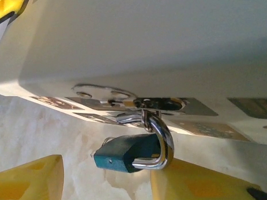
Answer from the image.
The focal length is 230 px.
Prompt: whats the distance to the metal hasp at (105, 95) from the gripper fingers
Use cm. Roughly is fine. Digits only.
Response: 4

